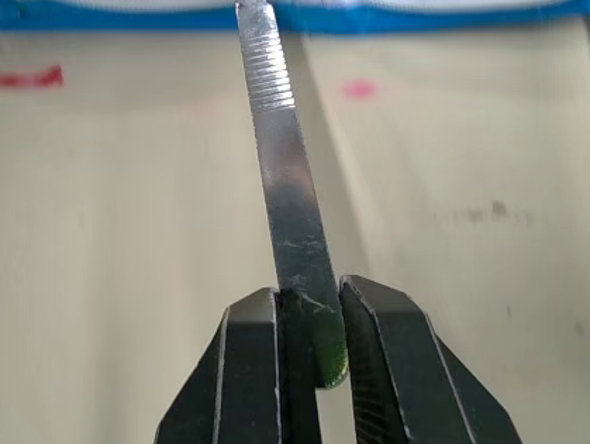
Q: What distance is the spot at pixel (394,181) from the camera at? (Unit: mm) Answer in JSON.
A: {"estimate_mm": 161}
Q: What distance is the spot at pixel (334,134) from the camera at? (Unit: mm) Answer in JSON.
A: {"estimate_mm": 159}
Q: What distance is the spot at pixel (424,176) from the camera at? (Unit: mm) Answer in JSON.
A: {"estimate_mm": 164}
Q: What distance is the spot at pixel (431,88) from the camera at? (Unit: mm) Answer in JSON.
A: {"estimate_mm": 171}
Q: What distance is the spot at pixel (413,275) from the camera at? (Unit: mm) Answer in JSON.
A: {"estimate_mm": 155}
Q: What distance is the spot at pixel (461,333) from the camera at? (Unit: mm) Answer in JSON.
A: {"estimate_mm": 153}
